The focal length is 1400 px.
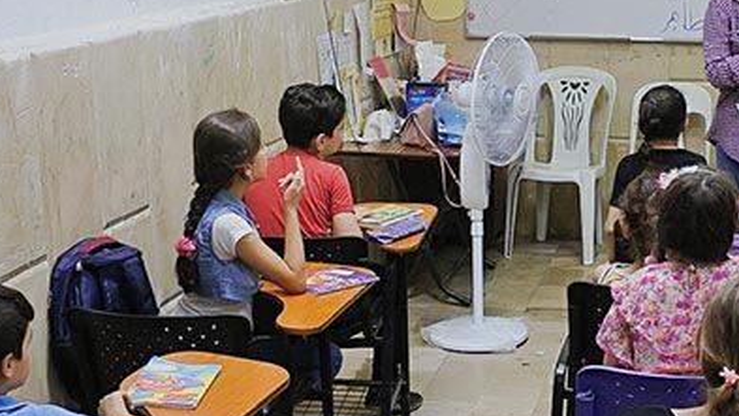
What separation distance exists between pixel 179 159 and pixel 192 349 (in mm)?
1317

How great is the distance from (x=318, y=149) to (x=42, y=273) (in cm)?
111

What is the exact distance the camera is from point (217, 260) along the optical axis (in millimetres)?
3825

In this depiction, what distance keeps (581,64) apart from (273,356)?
12.4 feet

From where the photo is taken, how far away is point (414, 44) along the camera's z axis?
7097 mm

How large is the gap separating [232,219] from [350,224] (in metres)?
0.73

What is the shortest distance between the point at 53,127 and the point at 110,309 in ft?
1.60

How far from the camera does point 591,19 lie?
23.6 feet

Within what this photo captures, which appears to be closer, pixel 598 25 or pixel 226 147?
pixel 226 147

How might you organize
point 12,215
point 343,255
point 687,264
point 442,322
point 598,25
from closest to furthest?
point 687,264 → point 12,215 → point 343,255 → point 442,322 → point 598,25

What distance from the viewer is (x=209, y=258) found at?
384 cm

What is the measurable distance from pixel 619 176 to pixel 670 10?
7.90 feet

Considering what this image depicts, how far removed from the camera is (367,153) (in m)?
6.01

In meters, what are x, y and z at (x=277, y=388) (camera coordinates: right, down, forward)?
(-0.19, 0.38, 3.00)

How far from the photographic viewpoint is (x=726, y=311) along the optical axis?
199cm

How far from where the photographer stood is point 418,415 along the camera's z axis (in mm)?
4771

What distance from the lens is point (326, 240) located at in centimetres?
418

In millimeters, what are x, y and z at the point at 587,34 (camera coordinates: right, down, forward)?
(1121, -895, 7192)

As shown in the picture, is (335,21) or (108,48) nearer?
(108,48)

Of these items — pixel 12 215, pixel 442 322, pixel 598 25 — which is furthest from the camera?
pixel 598 25

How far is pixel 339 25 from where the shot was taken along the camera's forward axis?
244 inches

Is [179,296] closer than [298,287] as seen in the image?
No

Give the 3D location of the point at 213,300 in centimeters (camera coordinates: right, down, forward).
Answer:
(-41, 25, 386)
